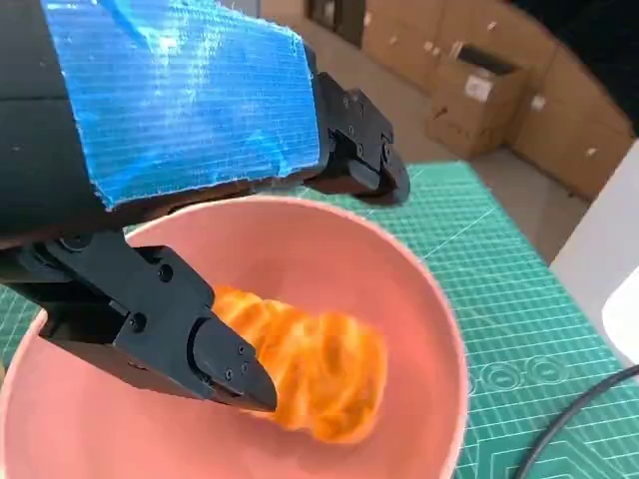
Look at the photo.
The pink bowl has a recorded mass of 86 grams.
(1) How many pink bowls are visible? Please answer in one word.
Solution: One
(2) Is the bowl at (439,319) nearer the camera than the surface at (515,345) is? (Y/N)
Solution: Y
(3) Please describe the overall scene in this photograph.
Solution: A black gripper with blue tape on it is positioned over a pink bowl that holds a bright orange item. The bowl rests on a green mat marked with lines, and a dark cable lies at the right. Cardboard boxes are visible in the blurred background.
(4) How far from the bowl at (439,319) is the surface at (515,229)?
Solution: 0.24m
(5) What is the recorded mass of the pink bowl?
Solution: 86 grams
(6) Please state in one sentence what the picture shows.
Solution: The picture shows a black gripper reaching over a pink bowl containing an orange object, set on a green mat.
